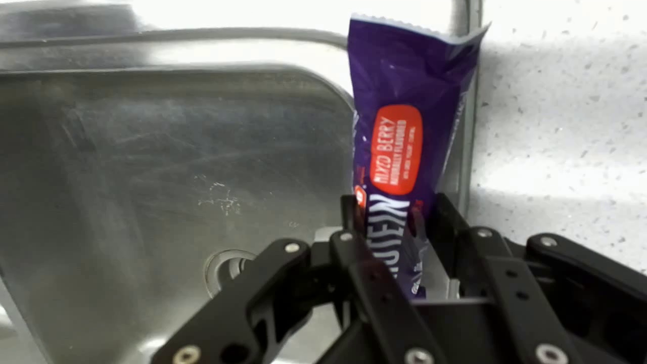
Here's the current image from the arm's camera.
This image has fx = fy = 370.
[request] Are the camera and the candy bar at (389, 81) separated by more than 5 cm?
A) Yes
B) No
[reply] A
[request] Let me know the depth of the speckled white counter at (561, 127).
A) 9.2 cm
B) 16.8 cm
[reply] B
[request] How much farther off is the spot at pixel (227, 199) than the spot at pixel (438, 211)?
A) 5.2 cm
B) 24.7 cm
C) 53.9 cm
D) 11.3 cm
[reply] B
